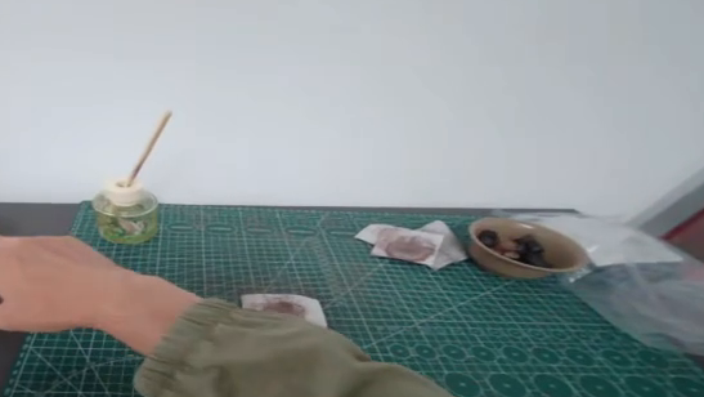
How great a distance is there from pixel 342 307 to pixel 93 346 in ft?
0.785

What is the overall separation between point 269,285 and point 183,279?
8.8 centimetres

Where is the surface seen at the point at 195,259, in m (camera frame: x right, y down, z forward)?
(-0.156, 0.078, 0.406)

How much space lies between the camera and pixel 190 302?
0.690ft

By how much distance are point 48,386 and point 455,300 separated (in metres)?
0.403

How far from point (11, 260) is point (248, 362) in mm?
174

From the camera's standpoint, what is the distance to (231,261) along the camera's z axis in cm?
42.0

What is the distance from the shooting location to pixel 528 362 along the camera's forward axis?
1.300 feet

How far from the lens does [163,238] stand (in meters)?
0.425

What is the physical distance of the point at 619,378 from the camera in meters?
0.411

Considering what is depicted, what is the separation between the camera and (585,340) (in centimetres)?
45.0

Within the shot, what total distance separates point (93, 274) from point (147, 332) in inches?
2.56

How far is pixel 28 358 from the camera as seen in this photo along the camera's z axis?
0.226 meters

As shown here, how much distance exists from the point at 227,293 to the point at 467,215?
0.395m

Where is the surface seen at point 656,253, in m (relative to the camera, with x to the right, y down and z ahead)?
(0.313, 0.094, 0.591)

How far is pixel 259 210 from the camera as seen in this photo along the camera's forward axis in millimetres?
536

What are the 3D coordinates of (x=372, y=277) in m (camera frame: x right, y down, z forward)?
(0.025, 0.110, 0.460)

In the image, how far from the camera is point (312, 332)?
0.199 meters
